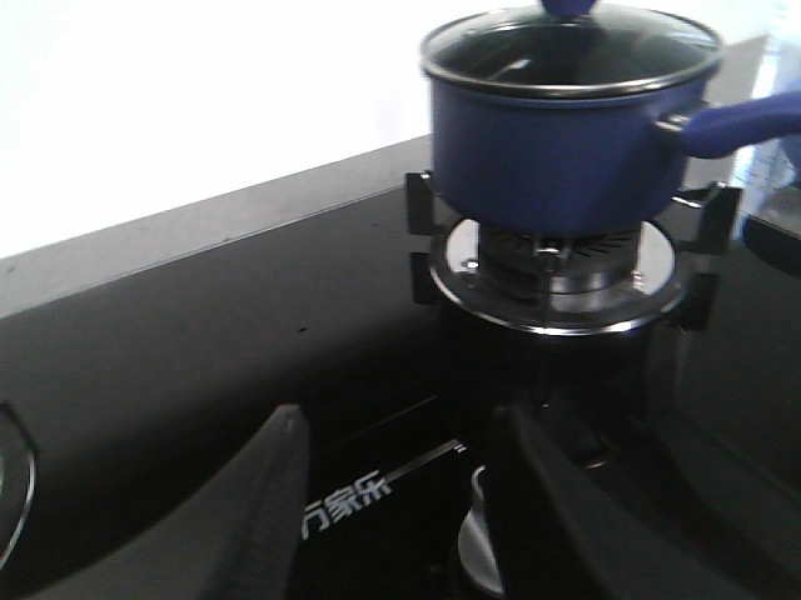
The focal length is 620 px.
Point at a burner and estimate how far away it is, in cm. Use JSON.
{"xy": [605, 284], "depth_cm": 38.9}
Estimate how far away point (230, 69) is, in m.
0.526
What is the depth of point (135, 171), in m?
0.527
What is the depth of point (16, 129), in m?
0.470
